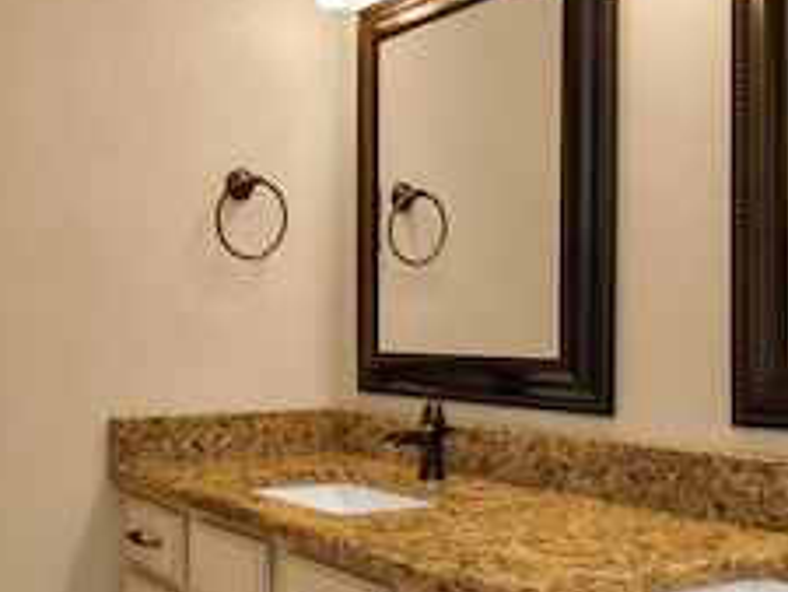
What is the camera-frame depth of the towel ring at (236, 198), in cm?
216.8
